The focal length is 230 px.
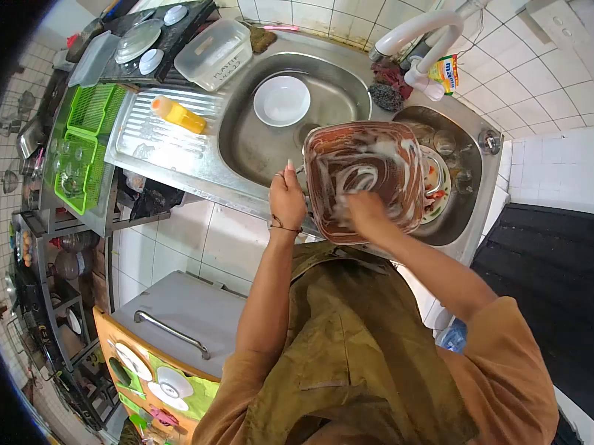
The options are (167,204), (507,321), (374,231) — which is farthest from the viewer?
(167,204)

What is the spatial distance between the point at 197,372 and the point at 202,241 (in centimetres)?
88.5

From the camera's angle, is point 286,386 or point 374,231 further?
point 374,231

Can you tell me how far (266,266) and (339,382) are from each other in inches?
8.35

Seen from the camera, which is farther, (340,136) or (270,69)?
(270,69)

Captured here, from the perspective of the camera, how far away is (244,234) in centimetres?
132.5

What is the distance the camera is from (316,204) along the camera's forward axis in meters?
0.508

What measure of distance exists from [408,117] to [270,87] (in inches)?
16.20

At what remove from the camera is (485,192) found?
0.500 m

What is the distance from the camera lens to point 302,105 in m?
0.583

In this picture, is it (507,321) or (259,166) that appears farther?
(259,166)

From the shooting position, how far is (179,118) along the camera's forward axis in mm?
394

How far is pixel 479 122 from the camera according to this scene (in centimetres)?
46.4

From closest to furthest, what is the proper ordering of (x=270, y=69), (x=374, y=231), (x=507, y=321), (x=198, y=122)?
(x=507, y=321), (x=374, y=231), (x=198, y=122), (x=270, y=69)

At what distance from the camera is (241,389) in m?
0.241

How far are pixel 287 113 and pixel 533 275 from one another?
1534 millimetres

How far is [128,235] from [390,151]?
70.87 inches

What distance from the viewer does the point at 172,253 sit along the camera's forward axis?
4.609 ft

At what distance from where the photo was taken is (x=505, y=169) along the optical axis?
3.968ft

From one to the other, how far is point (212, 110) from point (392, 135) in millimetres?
441

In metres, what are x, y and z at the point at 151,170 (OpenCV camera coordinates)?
(-0.403, -0.141, 0.523)

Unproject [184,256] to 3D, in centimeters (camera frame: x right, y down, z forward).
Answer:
(-76.8, 22.3, 140.0)

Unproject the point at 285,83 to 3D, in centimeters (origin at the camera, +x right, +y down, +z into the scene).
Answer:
(-4.5, -40.8, 58.3)
